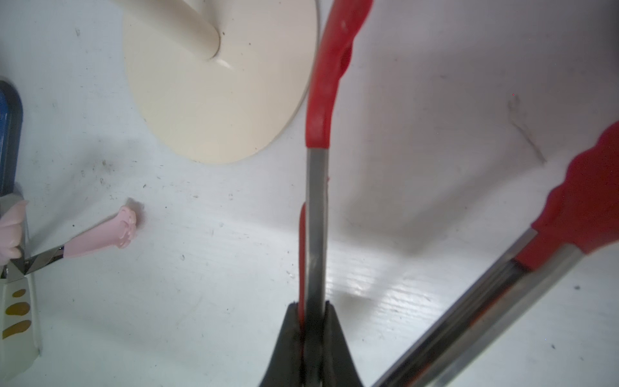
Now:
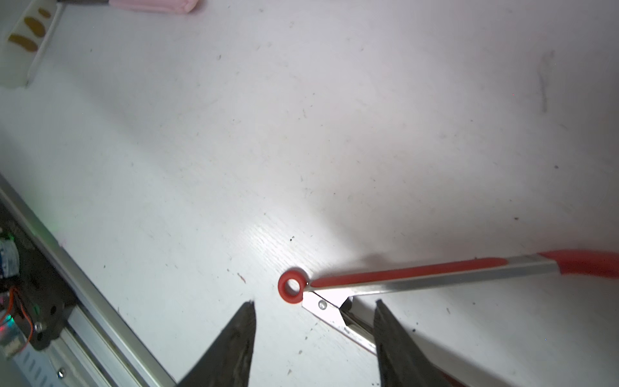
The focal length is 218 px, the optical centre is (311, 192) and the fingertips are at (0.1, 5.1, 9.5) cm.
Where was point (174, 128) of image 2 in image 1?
[179, 338]
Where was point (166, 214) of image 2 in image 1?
out of view
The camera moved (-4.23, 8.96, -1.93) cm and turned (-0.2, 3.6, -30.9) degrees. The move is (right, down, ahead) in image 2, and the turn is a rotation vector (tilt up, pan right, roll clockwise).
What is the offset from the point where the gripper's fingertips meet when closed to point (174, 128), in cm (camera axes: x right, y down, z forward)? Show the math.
Same point in image 1: (179, 338)
Lens distortion: small, but non-square pixels can throw off triangulation
Estimated depth ≈ 19.0 cm
Right of the camera ≈ -12.0 cm
Down from the camera ≈ -5.2 cm
Offset = (right, down, depth) − fingertips = (-12.0, -5.2, 19.0) − (0.1, 5.1, 9.5) = (-12.1, -10.3, 9.5) cm
Between the fingers? no
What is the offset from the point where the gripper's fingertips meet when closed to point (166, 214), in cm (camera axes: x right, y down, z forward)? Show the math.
Same point in image 1: out of view, so can't triangulate
Estimated depth ≈ 19.4 cm
Right of the camera = (x − centre x) × depth / focal length = (166 − 311) × 19.4 / 218 = -12.9 cm
Down from the camera = (y − centre y) × depth / focal length = (214 − 192) × 19.4 / 218 = 2.0 cm
Offset = (right, down, depth) − fingertips = (-12.9, 2.0, 19.4) − (0.1, 5.1, 9.5) = (-13.0, -3.1, 9.9) cm
Between the fingers? no
